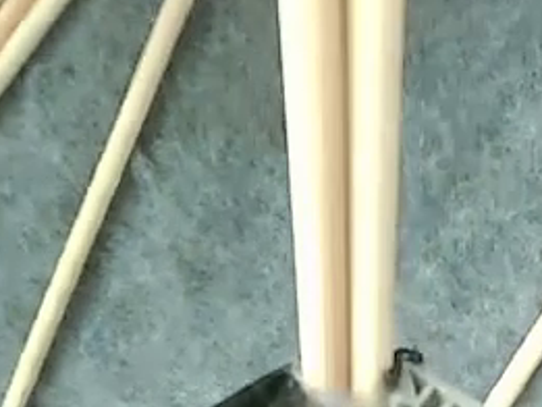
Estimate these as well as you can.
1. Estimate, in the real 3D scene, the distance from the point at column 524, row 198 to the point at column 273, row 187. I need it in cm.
approximately 5.9cm
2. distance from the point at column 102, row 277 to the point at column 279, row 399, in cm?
approximately 12.4cm
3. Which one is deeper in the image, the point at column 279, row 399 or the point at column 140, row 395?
the point at column 140, row 395
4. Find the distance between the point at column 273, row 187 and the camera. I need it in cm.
approximately 22.3cm
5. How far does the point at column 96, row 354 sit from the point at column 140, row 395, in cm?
approximately 1.5cm
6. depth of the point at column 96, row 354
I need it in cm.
approximately 24.0cm
